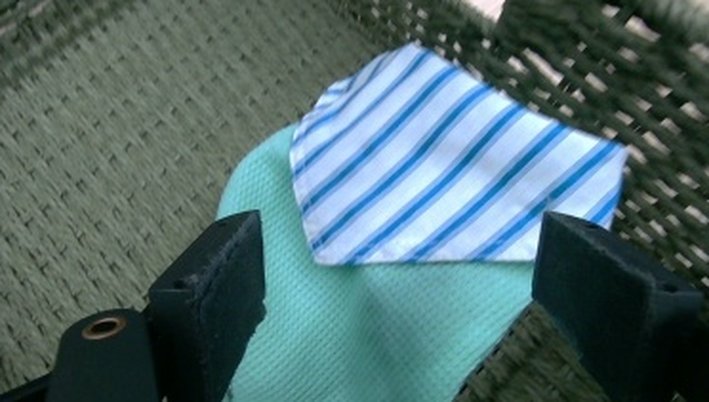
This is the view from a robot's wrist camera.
**Question:** Is there a mint green cloth in view? True or false?
**Answer:** true

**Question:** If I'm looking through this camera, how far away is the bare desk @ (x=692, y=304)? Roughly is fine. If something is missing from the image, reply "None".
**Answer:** None

**Question:** Camera-to-blue-and-white striped cloth @ (x=446, y=180) range? Roughly is fine. If something is missing from the image, reply "None".
**Answer:** 14 cm

